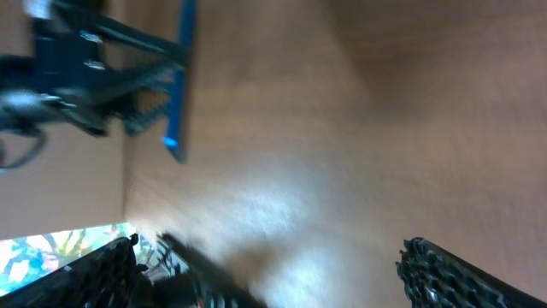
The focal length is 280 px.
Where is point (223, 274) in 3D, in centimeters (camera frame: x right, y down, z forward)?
(-7.8, 20.0, 45.7)

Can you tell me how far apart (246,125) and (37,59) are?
0.25m

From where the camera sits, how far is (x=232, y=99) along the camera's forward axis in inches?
17.08

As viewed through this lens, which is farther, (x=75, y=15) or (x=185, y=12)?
(x=185, y=12)

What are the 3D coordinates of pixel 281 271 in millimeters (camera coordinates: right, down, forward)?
(14, 151, 353)

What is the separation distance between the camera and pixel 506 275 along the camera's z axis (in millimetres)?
187

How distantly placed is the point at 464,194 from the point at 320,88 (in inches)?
6.66

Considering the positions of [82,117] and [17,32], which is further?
[17,32]

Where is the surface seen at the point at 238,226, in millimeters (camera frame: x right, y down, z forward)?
(-50, 112, 426)

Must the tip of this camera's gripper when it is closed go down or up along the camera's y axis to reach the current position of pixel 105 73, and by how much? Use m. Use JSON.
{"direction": "up", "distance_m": 0.091}

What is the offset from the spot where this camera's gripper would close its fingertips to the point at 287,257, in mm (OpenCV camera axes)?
(21, 94, 250)

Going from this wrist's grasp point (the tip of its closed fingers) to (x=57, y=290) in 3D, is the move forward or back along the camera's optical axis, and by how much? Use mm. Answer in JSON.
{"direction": "back", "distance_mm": 33}

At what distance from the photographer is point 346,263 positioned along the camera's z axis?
28.1 cm

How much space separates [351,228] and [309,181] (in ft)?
0.23

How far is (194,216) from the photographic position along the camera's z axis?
536 millimetres

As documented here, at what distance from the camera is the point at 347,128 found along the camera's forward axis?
10.99 inches

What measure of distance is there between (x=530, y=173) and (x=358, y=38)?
17.6 cm

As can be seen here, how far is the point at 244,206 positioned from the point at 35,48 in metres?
0.30

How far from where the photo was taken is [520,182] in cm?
18.1

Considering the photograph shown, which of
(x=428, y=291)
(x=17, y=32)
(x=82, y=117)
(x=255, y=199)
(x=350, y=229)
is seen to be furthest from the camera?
(x=17, y=32)

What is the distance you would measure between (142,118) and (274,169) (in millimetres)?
168

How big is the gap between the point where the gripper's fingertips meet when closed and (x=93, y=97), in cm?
17.3

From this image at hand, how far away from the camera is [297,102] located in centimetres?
33.0

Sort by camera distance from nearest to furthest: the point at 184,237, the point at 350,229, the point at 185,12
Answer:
1. the point at 185,12
2. the point at 350,229
3. the point at 184,237

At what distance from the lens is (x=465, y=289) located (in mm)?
68

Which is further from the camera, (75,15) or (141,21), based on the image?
(141,21)

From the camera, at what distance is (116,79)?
0.20 m
